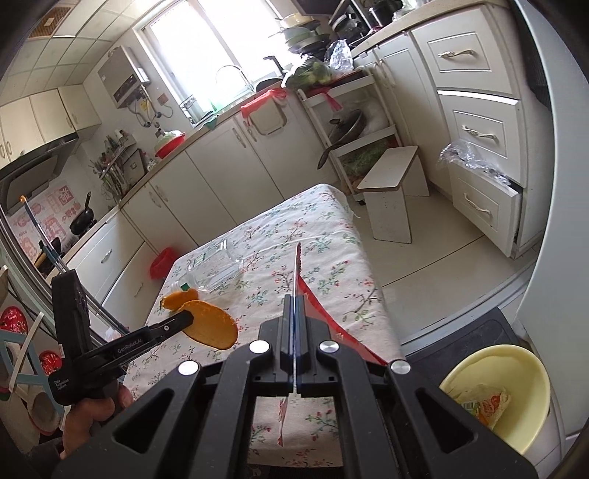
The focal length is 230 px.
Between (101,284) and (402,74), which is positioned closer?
(402,74)

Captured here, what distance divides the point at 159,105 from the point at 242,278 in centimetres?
191.3

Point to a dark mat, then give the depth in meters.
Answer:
(459, 338), 0.456 meters

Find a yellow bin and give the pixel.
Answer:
(515, 427)

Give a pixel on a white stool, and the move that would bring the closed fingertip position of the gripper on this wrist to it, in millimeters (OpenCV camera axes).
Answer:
(390, 192), offset (333, -229, 601)

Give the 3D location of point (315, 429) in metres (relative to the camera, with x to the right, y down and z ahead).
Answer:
(0.017, 0.153, 0.145)

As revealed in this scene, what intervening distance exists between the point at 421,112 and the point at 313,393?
929mm

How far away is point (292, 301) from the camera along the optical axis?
0.114 m

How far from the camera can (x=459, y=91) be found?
382mm

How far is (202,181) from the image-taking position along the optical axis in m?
1.313

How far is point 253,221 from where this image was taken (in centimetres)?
55.4

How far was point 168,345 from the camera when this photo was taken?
1.127 ft

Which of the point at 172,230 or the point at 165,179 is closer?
the point at 165,179

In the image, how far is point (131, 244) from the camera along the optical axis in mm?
1379

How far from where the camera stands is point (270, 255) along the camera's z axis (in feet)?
1.323

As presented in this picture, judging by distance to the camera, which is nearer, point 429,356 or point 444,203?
point 429,356

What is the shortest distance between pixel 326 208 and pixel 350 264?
166mm

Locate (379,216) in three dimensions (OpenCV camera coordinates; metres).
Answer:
(0.327, -0.120, 0.826)

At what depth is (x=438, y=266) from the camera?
2.183 ft

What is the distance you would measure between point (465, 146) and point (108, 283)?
1.863 metres
